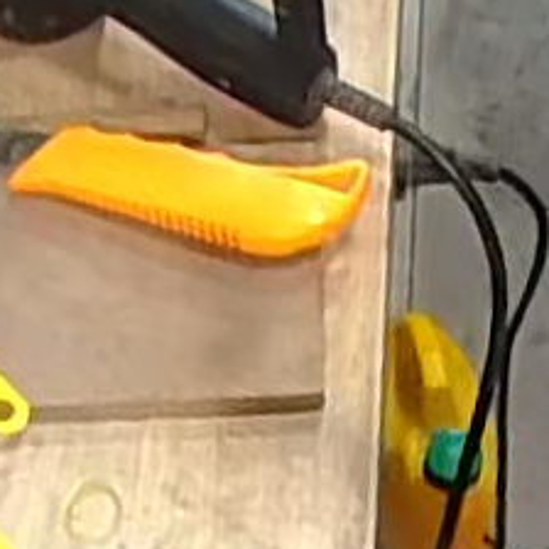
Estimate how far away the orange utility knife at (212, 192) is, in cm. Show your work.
Edges: (12, 173), (357, 216)
Actual span parallel to the image plane ~ 13.3 cm
Span in the image = sqrt((357 - 12)**2 + (216 - 173)**2) = 348 px
Focal length ~ 1560 px
Distance from the camera = focal length * actual span / span in the image = 1560 * 13.3 / 348 = 59.6 cm
